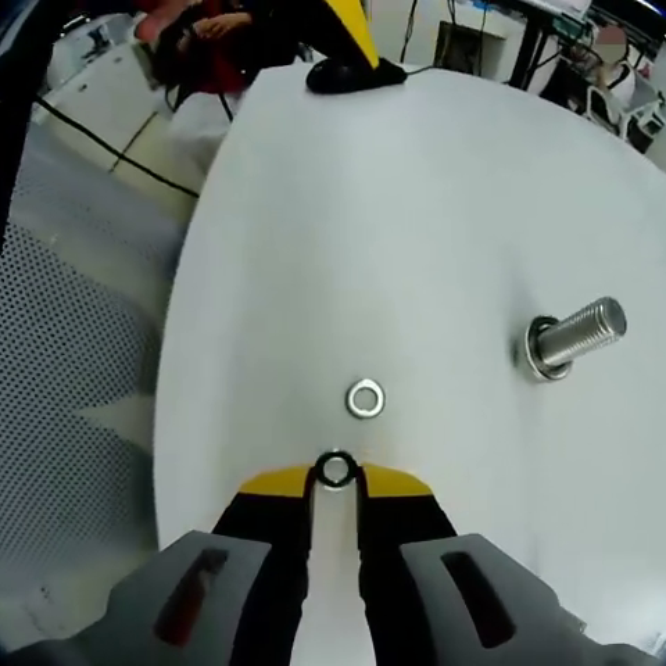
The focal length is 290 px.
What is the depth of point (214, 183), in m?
0.186
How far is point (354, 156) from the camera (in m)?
0.182
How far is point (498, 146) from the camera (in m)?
0.183
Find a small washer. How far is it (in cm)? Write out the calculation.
Pixel: (364, 385)
Edge pixels: (351, 413), (378, 386)
Size in the image = √((378 - 351)² + (413 - 386)²) = 38 px
True size ≈ 1.8 cm
Depth = focal length · true size / size in the image = 290 · 1.8 / 38 = 13.7 cm
